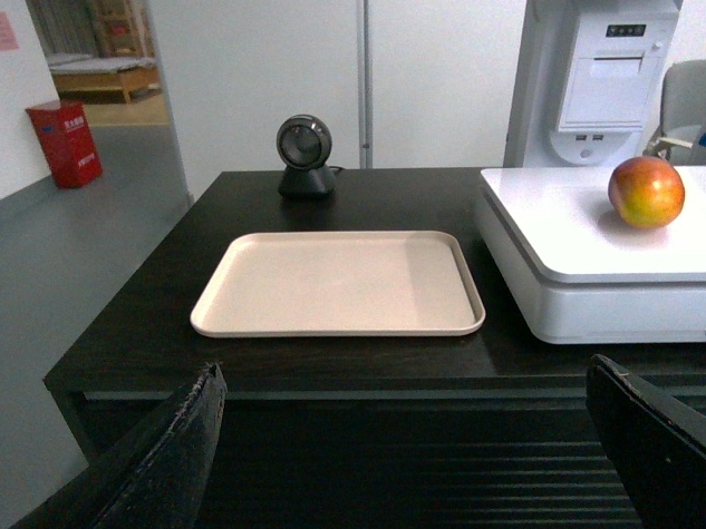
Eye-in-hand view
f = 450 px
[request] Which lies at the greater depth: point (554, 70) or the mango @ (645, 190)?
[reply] Point (554, 70)
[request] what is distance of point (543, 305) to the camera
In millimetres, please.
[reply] Roughly 390 mm
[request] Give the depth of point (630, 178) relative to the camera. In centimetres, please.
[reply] Roughly 42.8 cm
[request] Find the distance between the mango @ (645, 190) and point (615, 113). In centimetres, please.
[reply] Roughly 25.5 cm
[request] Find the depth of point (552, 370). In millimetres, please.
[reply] Roughly 391 mm
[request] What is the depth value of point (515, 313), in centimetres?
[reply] Roughly 46.5 cm
